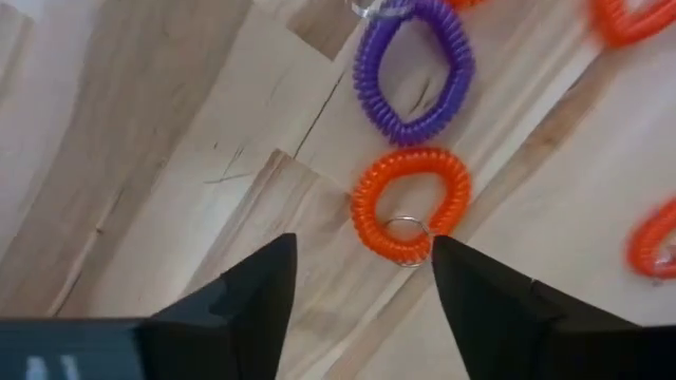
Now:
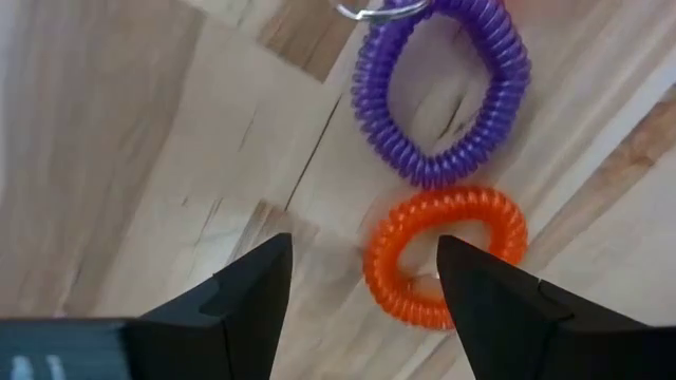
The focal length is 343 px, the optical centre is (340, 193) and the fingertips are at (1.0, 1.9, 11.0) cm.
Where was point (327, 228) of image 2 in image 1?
[325, 174]
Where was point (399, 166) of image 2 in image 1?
[382, 126]
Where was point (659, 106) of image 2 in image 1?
[560, 103]
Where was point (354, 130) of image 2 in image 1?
[352, 97]
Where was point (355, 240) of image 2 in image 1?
[345, 185]
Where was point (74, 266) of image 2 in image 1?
[113, 196]
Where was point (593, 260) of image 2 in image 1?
[517, 219]
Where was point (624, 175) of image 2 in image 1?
[539, 152]
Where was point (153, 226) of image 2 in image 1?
[187, 165]
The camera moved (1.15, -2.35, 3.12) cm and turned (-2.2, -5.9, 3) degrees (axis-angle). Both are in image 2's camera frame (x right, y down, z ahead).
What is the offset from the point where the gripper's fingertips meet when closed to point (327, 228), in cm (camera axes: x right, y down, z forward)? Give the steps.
In image 1: (325, 174)
Lens distortion: small
With the camera's turn undone = (325, 174) rotated by (2.2, 5.9, -3) degrees = (359, 161)
Parallax in y = 161 − 228 = -67 px
Pixels from centre = 161 − 193 = -32 px
Depth = (focal length × move down − pixels from centre × move ahead) / parallax = (343 × (-2.35) − (-32) × 3.12) / (-67) = (-806.05 − (-99.84)) / (-67) = -706.21 / (-67) = 10.5 cm
Right of the camera = (x − centre x) × depth / focal length = (327 − 340) × 10.5 / 343 = -0.4 cm
Down from the camera = (y − centre y) × depth / focal length = (228 − 193) × 10.5 / 343 = 1.1 cm
From the fingertips = (right, down, depth) − fingertips = (-0.4, 1.1, 10.5) − (1.0, 1.9, 11.0) = (-1.4, -0.8, -0.5) cm
Would the fingertips close on that exact spot? yes
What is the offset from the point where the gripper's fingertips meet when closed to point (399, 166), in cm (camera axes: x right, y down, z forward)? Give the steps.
In image 1: (382, 126)
Lens distortion: small
With the camera's turn undone = (382, 126) rotated by (2.2, 5.9, -3) degrees = (415, 108)
Parallax in y = 108 − 166 = -58 px
Pixels from centre = 108 − 193 = -85 px
Depth = (focal length × move down − pixels from centre × move ahead) / parallax = (343 × (-2.35) − (-85) × 3.12) / (-58) = (-806.05 − (-265.2)) / (-58) = -540.85 / (-58) = 9.3 cm
Right of the camera = (x − centre x) × depth / focal length = (399 − 340) × 9.3 / 343 = 1.6 cm
Down from the camera = (y − centre y) × depth / focal length = (166 − 193) × 9.3 / 343 = -0.7 cm
From the fingertips = (right, down, depth) − fingertips = (1.6, -0.7, 9.3) − (1.0, 1.9, 11.0) = (0.6, -2.6, -1.7) cm
Would the fingertips close on that exact spot? no
